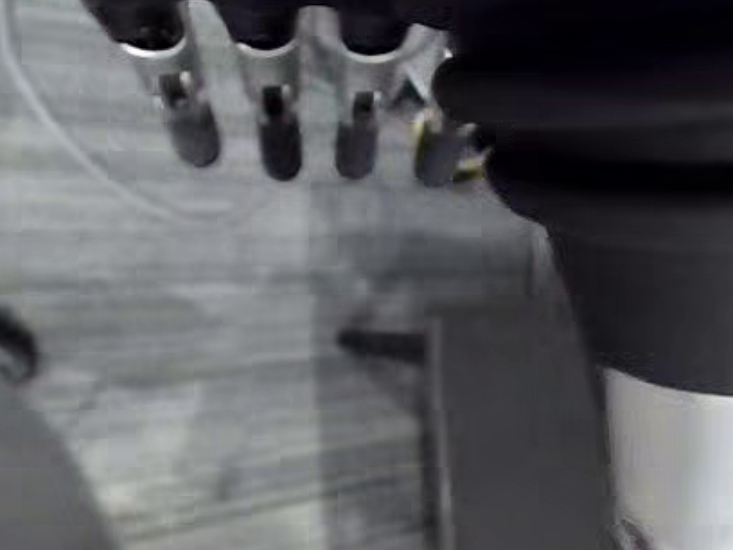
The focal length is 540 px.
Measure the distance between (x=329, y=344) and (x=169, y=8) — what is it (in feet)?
2.063

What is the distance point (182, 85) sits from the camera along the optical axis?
13.7 cm

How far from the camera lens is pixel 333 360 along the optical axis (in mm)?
719

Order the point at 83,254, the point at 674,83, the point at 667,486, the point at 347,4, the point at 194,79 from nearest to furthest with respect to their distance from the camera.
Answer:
the point at 674,83 → the point at 347,4 → the point at 667,486 → the point at 194,79 → the point at 83,254

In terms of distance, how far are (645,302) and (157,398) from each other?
2.065 ft

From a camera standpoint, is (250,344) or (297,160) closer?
(297,160)

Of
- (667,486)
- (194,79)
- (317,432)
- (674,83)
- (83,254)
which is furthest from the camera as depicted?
(317,432)

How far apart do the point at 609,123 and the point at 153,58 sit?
0.343 ft

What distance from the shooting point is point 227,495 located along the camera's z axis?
651 mm

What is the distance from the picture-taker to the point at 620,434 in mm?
116

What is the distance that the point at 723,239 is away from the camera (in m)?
0.057

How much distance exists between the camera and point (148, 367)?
24.32 inches

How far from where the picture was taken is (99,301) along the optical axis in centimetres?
59.8

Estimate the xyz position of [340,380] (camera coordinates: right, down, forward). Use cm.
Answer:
(-3.7, 14.2, 72.2)

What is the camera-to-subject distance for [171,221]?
0.635 metres

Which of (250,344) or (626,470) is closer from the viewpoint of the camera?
(626,470)

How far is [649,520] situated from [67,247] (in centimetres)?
61.8

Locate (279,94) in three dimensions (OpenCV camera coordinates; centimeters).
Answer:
(-2.6, -5.3, 15.8)

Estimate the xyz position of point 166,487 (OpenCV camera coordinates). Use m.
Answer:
(-0.239, 0.253, 0.621)

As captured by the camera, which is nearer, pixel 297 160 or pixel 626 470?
pixel 626 470

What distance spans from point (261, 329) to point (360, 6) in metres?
0.611

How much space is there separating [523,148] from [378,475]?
723 millimetres

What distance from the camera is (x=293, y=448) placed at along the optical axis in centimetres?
69.1
